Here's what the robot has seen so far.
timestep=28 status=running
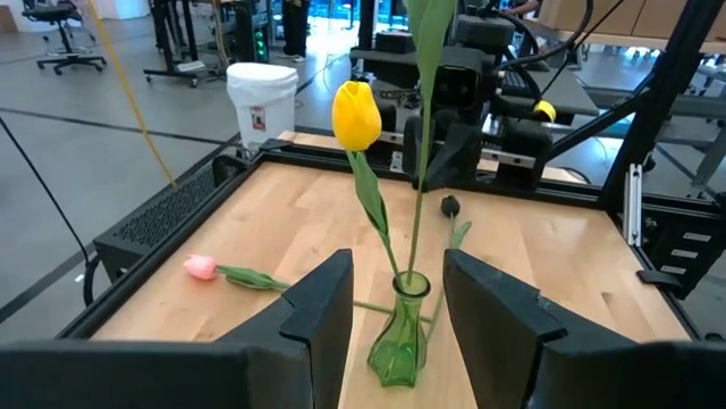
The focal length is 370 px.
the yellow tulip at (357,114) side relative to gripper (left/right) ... Left
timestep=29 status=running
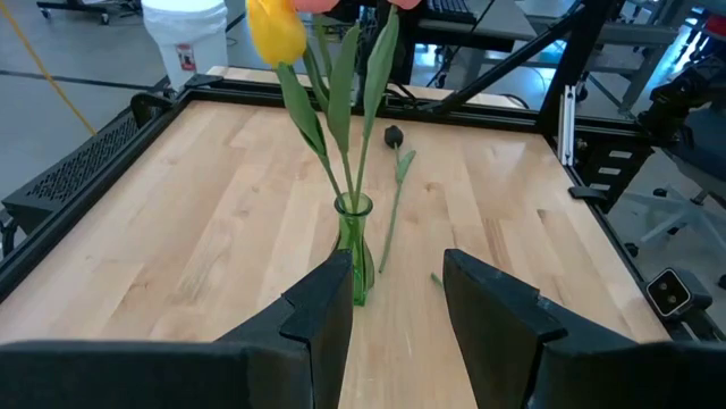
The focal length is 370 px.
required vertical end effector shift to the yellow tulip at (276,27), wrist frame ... 8.0 cm up
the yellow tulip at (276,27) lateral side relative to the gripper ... Left
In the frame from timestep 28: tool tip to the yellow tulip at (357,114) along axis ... 13.6 cm
